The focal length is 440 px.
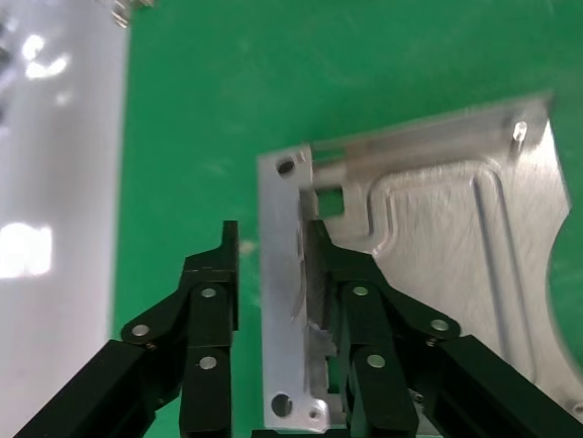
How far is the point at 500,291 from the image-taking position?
17.1 centimetres

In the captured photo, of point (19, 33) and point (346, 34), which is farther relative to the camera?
point (19, 33)

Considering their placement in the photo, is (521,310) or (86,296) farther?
(86,296)

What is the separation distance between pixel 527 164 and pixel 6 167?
55.1 cm

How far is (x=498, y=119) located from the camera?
182 millimetres

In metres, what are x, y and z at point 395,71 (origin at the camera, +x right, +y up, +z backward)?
(0.048, 0.069, -0.214)

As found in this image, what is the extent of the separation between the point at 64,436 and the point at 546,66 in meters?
0.21

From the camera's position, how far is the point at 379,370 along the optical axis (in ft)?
0.31

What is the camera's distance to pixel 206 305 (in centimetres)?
11.4

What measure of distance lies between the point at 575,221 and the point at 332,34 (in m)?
0.14

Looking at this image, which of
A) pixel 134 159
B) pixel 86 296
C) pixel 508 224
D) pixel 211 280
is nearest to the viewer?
pixel 211 280

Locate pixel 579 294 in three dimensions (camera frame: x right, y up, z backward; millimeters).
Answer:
(99, -26, -163)

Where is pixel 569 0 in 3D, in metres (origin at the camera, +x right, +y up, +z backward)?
(0.113, 0.090, -0.195)

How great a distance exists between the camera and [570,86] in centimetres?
18.5

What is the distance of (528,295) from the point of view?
0.550ft

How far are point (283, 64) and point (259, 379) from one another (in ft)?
0.53

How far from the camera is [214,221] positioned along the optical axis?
0.739 feet

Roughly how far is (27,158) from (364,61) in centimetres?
44.3

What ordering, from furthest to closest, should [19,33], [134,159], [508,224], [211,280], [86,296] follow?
[19,33], [86,296], [134,159], [508,224], [211,280]

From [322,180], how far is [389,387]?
125 millimetres

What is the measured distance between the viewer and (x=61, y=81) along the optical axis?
51.0 cm

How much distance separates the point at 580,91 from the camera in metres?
0.18
